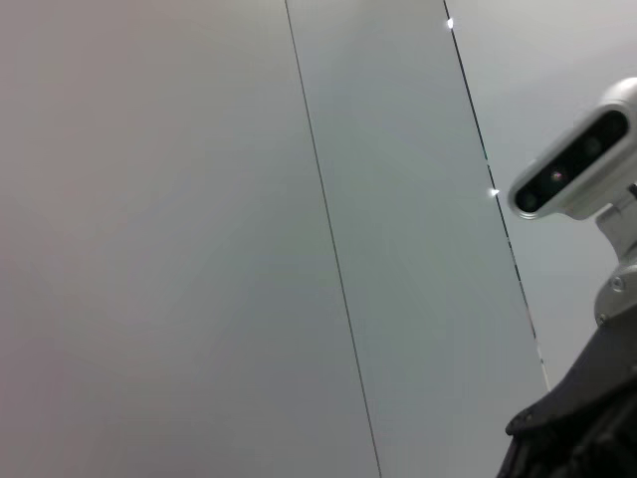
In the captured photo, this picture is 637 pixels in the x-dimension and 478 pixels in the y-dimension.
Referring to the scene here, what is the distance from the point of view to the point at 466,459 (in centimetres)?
68.5

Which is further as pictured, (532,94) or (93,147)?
(532,94)

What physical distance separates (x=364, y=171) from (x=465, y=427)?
1.043 feet

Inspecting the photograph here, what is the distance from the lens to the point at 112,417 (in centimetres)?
40.2

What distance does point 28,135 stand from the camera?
16.30 inches

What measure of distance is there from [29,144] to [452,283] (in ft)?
1.761

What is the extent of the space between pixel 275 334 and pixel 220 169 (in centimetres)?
15.3

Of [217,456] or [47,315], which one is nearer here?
[47,315]

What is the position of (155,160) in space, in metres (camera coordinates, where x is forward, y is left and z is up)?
(0.488, 0.125, 0.065)

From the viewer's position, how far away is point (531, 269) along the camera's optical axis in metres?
0.920

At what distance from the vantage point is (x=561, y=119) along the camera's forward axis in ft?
2.943

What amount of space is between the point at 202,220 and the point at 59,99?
0.461 feet

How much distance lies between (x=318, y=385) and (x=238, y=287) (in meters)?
0.121

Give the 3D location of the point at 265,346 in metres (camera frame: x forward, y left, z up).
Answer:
(0.516, 0.040, -0.089)

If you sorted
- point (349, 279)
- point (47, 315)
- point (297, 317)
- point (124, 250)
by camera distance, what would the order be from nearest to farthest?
point (47, 315), point (124, 250), point (297, 317), point (349, 279)

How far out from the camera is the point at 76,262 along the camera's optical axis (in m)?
0.414

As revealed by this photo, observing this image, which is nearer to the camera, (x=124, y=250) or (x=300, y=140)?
(x=124, y=250)

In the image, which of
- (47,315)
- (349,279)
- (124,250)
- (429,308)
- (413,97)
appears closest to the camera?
(47,315)

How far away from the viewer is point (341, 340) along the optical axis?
1.942 ft

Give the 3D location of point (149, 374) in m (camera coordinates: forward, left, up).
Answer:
(0.430, 0.114, -0.094)

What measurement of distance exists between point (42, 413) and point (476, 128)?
783 mm

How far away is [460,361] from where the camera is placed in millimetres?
738

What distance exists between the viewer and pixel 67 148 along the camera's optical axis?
433 millimetres
